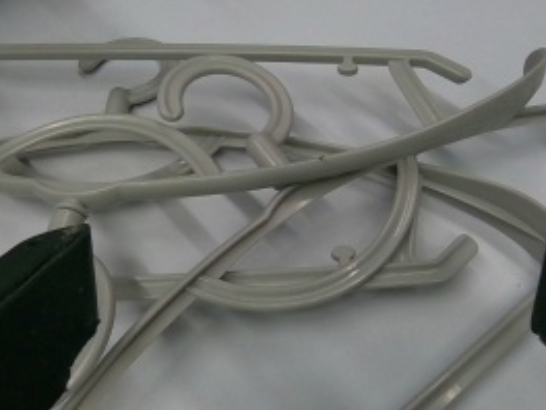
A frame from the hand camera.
What distance is there between the hook at (226, 65) and the curved shoulder bar at (296, 168)?

3.1 in

Tell me the distance between the surface at (425, 42) and the surface at (458, 3).

2.2 in

Farther one, the curved shoulder bar at (296, 168) or the hook at (226, 65)?

the hook

